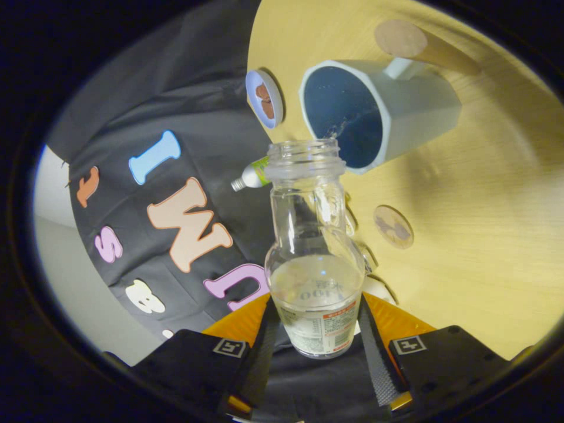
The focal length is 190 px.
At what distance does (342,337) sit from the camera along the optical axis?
10.2cm

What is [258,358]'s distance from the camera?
2.45 inches

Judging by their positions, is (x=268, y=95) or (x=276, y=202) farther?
(x=268, y=95)

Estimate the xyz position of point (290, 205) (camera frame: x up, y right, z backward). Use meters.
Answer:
(0.003, 0.004, -0.091)

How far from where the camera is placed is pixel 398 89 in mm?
74

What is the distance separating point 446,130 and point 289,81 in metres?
0.314

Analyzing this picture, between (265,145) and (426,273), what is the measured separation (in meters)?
0.726

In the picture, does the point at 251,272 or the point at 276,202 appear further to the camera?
the point at 251,272

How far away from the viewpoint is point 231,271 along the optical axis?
2.471ft

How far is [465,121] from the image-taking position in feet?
0.290

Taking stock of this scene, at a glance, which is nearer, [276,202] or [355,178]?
[276,202]

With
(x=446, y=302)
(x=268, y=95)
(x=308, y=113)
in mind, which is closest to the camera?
(x=308, y=113)

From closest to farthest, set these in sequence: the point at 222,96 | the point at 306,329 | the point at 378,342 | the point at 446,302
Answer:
the point at 378,342 → the point at 306,329 → the point at 446,302 → the point at 222,96

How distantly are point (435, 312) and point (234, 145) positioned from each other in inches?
35.46

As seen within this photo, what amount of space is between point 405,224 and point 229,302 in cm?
80.9

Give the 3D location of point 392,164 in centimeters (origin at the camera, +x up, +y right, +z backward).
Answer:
(7.2, 13.6, -20.9)

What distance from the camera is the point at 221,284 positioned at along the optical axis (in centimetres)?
75.2

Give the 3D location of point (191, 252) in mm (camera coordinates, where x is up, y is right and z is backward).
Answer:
(-189, -395, -743)

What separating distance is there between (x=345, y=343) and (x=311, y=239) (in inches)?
4.09

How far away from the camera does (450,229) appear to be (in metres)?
0.165

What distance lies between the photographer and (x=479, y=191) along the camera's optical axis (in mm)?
109

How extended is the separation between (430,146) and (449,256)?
174 mm

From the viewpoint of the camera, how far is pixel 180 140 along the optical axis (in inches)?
28.43
